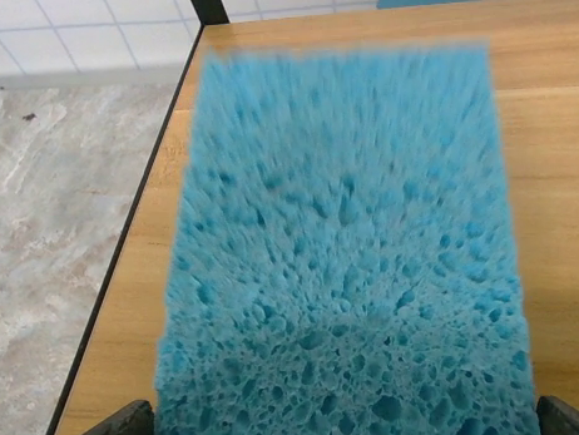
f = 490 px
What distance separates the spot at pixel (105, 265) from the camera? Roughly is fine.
38cm.
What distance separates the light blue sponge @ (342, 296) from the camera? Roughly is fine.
10cm.
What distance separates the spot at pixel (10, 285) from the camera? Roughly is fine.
39cm.
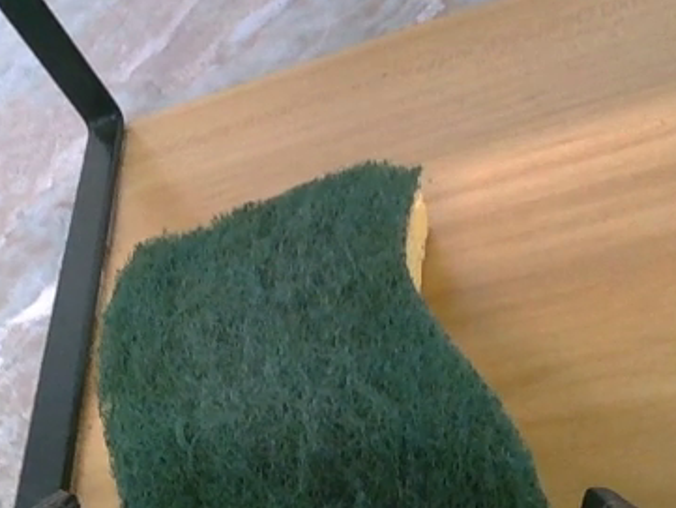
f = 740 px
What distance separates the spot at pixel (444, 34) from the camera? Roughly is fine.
22cm.
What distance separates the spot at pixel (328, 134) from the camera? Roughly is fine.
20cm.
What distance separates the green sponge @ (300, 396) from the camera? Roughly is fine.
12cm.
